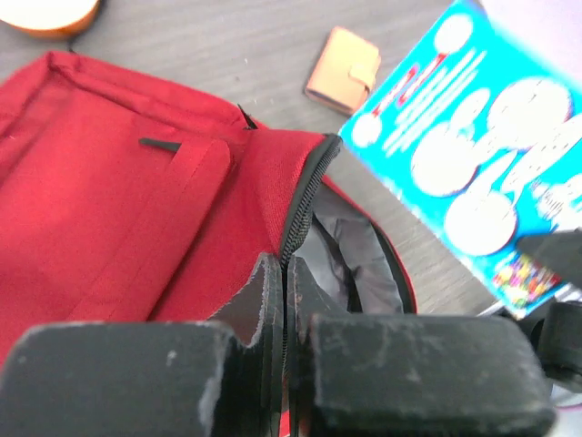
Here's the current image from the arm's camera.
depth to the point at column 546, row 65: 0.227 m.
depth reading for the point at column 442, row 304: 0.465 m.
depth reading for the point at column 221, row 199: 0.365 m.
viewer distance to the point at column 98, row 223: 0.330 m.
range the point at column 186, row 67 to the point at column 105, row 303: 0.295 m.
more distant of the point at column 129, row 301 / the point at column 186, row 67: The point at column 186, row 67.
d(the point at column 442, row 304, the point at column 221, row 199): 0.316 m.
